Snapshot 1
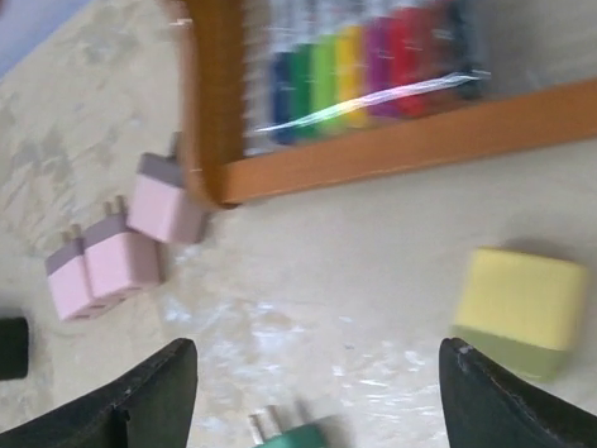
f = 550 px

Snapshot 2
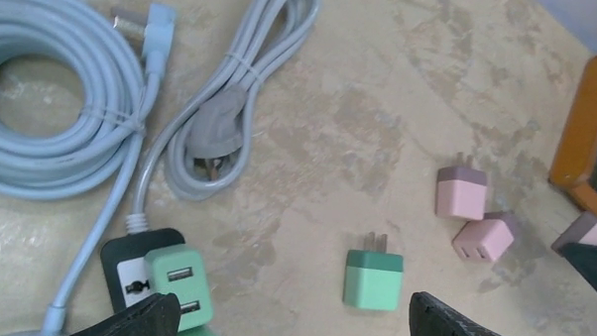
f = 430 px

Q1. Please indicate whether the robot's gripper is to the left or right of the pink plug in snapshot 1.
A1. right

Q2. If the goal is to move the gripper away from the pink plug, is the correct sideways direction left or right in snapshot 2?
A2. left

